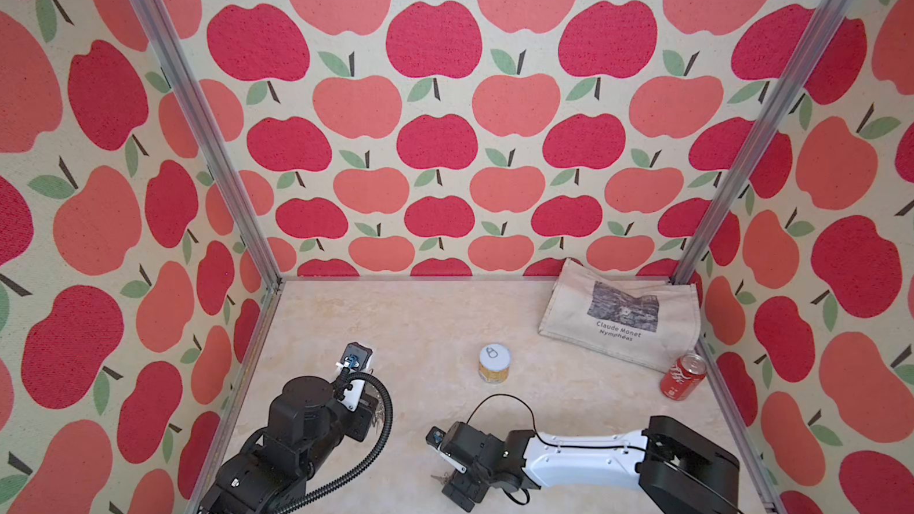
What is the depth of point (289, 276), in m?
1.282
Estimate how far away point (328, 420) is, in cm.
50.8
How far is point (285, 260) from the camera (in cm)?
124.0
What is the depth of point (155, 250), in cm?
79.0
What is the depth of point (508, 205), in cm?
111.6
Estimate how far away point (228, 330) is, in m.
1.046
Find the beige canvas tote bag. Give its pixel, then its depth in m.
(578, 308), 1.060 m
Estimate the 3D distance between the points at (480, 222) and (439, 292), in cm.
22.7
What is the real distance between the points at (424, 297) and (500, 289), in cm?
22.1
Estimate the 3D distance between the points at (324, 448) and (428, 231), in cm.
75.5
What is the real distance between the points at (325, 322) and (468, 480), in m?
0.600
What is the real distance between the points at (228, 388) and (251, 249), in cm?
38.4
